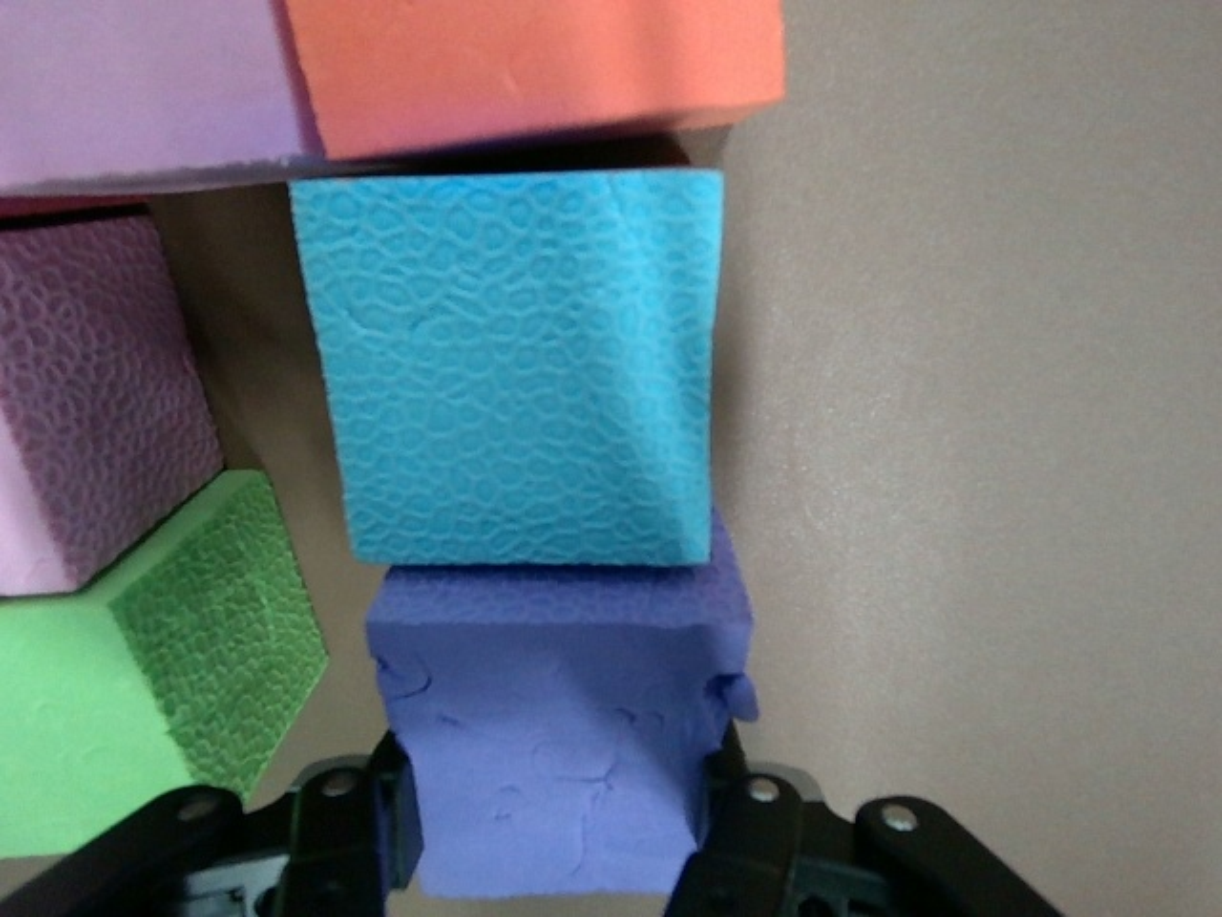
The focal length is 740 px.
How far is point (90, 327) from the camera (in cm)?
13.6
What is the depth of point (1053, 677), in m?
0.191
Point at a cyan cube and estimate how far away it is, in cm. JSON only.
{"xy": [516, 363], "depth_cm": 10.5}
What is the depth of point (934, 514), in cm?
17.6
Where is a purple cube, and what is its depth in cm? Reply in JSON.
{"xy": [554, 726], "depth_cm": 12.1}
